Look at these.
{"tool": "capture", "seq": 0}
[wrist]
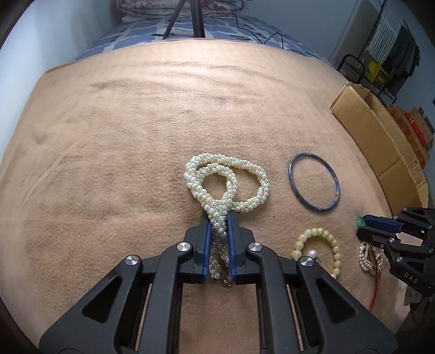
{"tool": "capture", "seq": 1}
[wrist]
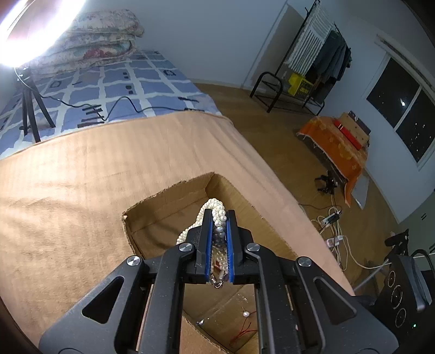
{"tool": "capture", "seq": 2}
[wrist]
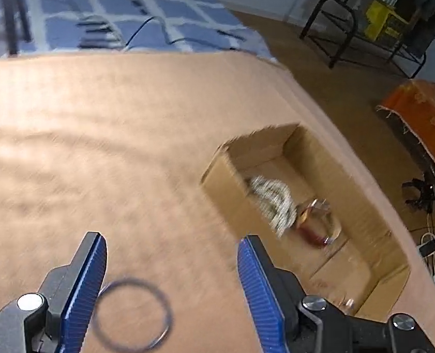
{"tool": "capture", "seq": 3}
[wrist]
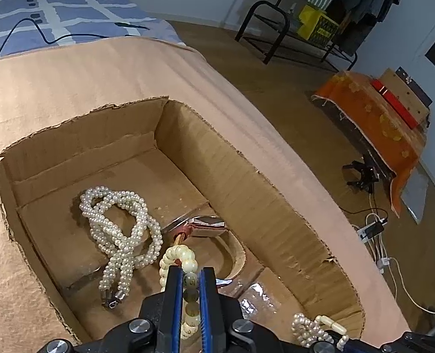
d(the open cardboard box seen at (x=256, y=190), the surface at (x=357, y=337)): 14.8 cm
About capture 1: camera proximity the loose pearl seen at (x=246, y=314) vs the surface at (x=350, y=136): the loose pearl seen at (x=246, y=314)
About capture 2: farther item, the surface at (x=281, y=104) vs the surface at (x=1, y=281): the surface at (x=281, y=104)
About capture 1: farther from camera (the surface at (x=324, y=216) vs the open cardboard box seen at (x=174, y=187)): the surface at (x=324, y=216)
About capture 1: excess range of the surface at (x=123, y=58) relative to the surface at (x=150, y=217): 42.8 cm
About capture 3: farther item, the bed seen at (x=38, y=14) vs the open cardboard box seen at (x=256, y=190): the bed
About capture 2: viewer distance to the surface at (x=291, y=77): 70.4 cm
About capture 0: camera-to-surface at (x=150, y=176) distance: 13.4 cm
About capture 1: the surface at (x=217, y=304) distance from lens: 18.5 cm
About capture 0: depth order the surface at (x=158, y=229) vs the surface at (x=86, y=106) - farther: the surface at (x=86, y=106)
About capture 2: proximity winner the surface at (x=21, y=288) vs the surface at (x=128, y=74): the surface at (x=21, y=288)
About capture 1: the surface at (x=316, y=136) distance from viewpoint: 136.3 cm
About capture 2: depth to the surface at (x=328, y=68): 179.5 cm
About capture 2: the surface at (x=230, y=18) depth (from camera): 82.3 cm
